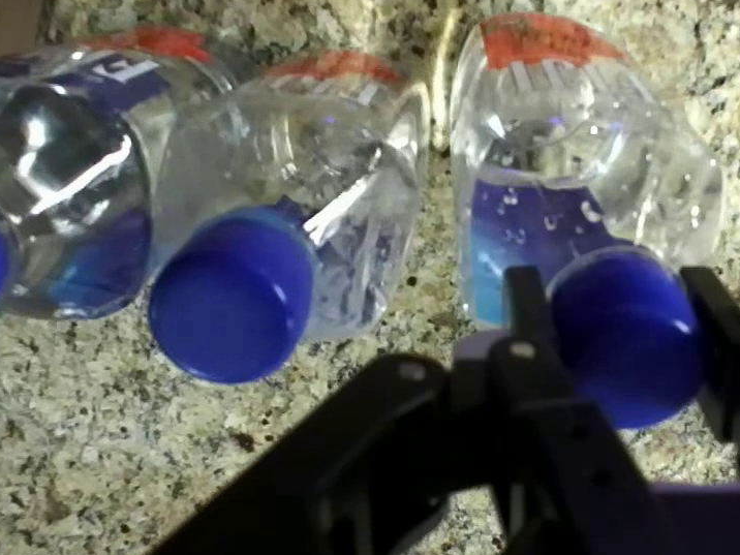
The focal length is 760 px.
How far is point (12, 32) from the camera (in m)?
1.13
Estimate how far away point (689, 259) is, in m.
0.20
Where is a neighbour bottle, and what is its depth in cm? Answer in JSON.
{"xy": [279, 280], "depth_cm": 14.8}
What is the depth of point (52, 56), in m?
0.20
